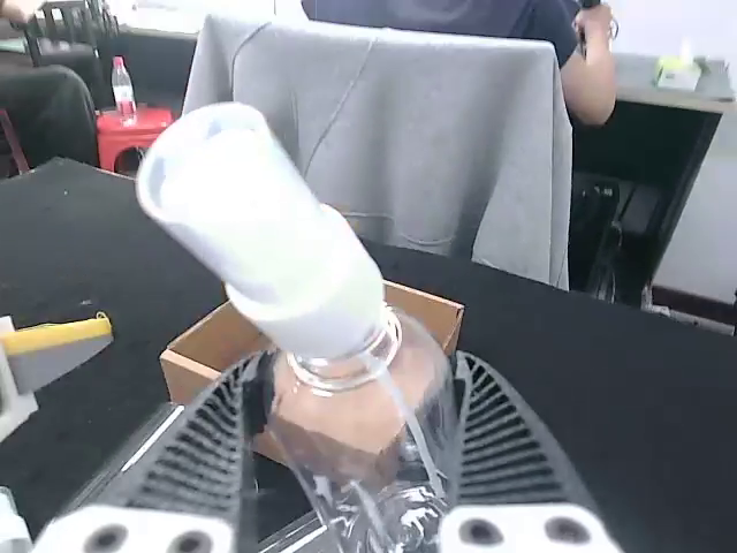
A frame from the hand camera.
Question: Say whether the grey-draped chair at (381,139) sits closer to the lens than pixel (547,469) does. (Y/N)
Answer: N

